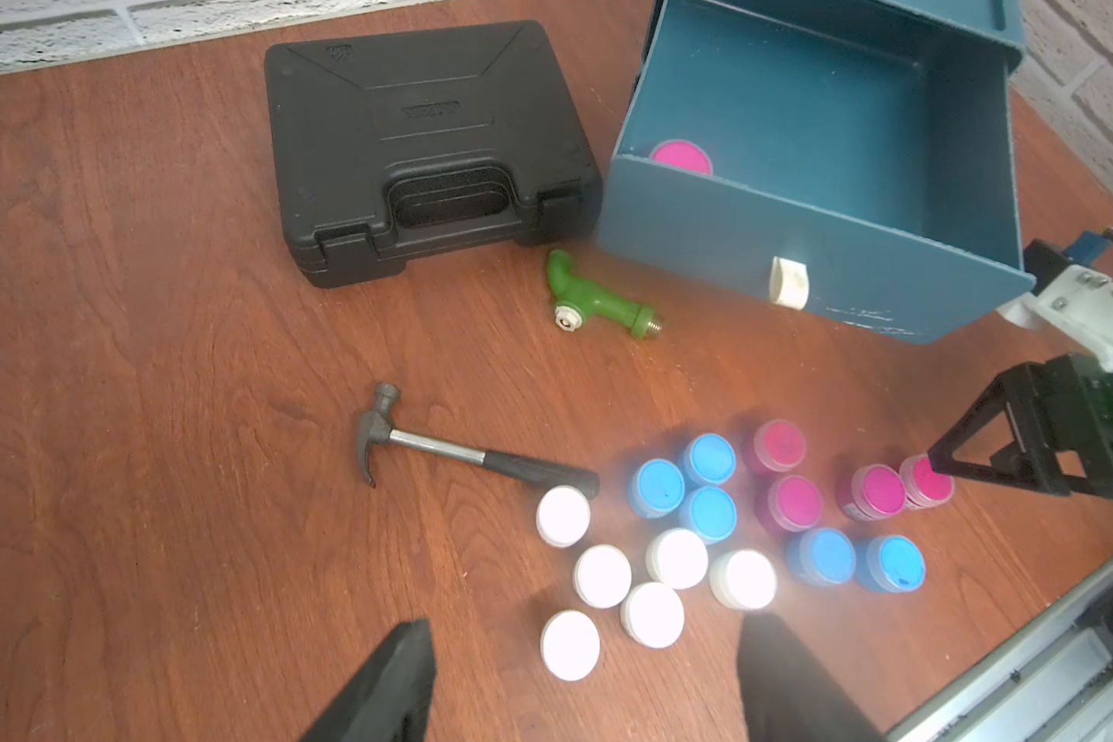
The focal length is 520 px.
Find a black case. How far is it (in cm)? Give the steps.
Position in the image: (429, 141)
Opposite edges: (276, 169), (582, 130)
Size in the image = √((582 - 276)² + (169 - 130)²) = 308 px
True size ≈ 22.7 cm
Distance from the camera = focal length · true size / size in the image = 520 · 22.7 / 308 = 38.3 cm
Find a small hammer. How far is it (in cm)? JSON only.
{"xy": [542, 474], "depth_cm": 36.4}
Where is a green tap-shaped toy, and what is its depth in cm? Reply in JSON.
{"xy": [584, 299], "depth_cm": 40.9}
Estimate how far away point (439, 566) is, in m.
0.343
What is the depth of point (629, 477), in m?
0.383
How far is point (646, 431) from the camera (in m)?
0.397
